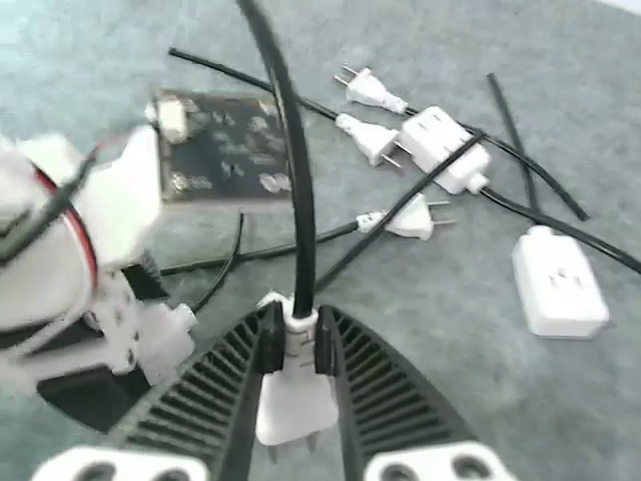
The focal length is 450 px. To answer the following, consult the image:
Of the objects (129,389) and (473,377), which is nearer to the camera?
(129,389)

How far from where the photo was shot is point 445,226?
25.6 centimetres

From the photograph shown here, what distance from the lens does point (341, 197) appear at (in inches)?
10.48

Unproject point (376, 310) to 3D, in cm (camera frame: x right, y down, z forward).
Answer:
(2.3, 3.5, 23.1)

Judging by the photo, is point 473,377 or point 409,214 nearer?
point 473,377

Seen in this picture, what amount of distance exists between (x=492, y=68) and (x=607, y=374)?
0.21 meters

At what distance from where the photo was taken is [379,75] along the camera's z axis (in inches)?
12.51

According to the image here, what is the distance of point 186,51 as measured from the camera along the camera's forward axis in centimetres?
33.1

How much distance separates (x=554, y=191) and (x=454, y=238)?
7.0 cm

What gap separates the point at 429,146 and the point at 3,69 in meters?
0.31

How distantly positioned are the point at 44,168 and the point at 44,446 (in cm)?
13.7

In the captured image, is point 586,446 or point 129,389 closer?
point 129,389

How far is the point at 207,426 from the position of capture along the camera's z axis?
0.08 m

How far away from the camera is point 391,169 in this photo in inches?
10.89

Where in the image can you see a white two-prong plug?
(295, 396)

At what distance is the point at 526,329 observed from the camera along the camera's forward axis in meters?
0.23

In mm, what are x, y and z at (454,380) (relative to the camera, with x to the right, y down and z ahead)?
(58, 66, 214)

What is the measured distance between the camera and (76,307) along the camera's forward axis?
5.12 inches
